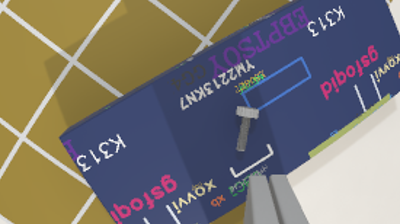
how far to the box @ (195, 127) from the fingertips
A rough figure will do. 3 inches
